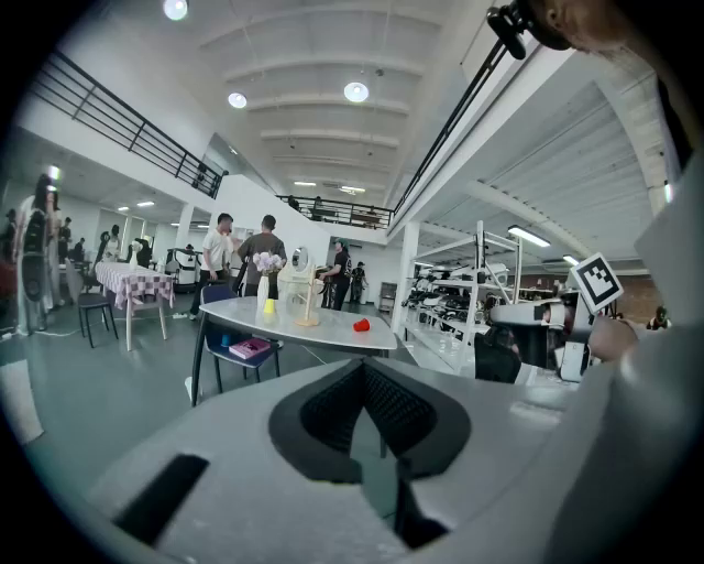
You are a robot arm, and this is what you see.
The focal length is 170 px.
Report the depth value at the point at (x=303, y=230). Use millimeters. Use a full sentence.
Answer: The point at (x=303, y=230) has a depth from the camera of 4162 mm.
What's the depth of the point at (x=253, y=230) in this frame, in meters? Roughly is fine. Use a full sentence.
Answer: The range from the camera to the point at (x=253, y=230) is 3.99 m.
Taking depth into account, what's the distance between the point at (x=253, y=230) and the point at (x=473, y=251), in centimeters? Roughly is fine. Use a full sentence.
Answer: The segment joining the point at (x=253, y=230) and the point at (x=473, y=251) has a length of 485 cm.
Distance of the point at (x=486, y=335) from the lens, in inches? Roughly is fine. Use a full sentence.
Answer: In this image, the depth of the point at (x=486, y=335) is roughly 40 in.
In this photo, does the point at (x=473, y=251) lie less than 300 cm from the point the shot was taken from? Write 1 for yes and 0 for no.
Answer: 1
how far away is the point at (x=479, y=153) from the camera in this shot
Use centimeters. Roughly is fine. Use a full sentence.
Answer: The estimated depth of the point at (x=479, y=153) from the camera is 117 cm.
